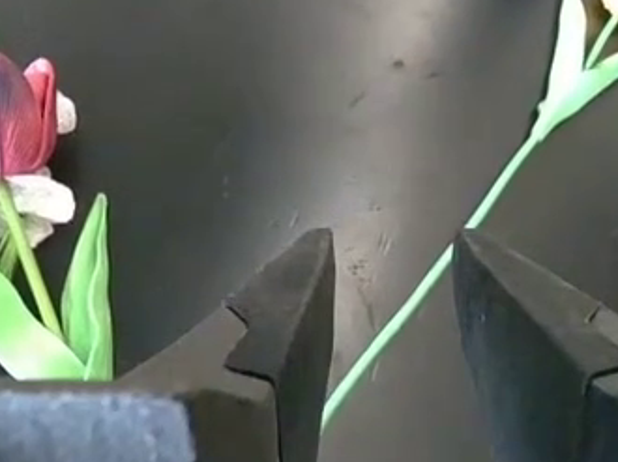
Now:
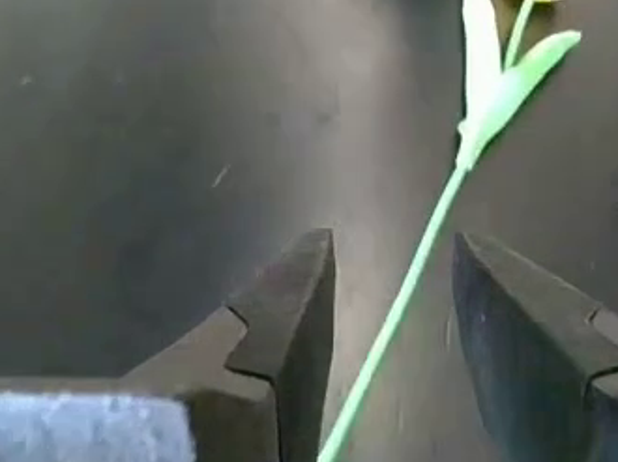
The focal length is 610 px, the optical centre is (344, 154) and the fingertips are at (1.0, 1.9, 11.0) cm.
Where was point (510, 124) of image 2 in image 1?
[574, 115]
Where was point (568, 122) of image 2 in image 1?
out of view
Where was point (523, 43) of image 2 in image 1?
[603, 51]
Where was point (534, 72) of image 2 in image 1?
[606, 77]
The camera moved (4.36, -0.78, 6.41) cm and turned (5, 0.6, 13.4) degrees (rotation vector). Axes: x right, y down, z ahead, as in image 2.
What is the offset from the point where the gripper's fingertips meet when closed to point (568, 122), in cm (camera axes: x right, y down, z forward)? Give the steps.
Match in image 1: out of view, so can't triangulate
Depth ≈ 25.8 cm
Right of the camera = (x − centre x) × depth / focal length = (568 − 344) × 25.8 / 610 = 9.5 cm
Down from the camera = (y − centre y) × depth / focal length = (122 − 154) × 25.8 / 610 = -1.4 cm
From the fingertips = (right, down, depth) − fingertips = (9.5, -1.4, 25.8) − (1.0, 1.9, 11.0) = (8.5, -3.3, 14.8) cm
Between the fingers? no
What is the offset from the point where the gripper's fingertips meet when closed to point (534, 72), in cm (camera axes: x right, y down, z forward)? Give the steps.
Match in image 1: (606, 77)
Lens distortion: small
Corrected for the turn = (606, 77) rotated by (-5, -0.6, -13.4) degrees = (577, 74)
Disparity in x = 577 − 534 = 43 px
Pixels from centre = 577 − 344 = 233 px
Depth = (focal length × move right − pixels from centre × move ahead) / disparity = (610 × 4.36 − 233 × 6.41) / 43 = (2659.6 − 1493.53) / 43 = 1166.07 / 43 = 27.1 cm
Right of the camera = (x − centre x) × depth / focal length = (534 − 344) × 27.1 / 610 = 8.4 cm
Down from the camera = (y − centre y) × depth / focal length = (72 − 154) × 27.1 / 610 = -3.6 cm
From the fingertips = (right, down, depth) − fingertips = (8.4, -3.6, 27.1) − (1.0, 1.9, 11.0) = (7.4, -5.5, 16.1) cm
Between the fingers? no
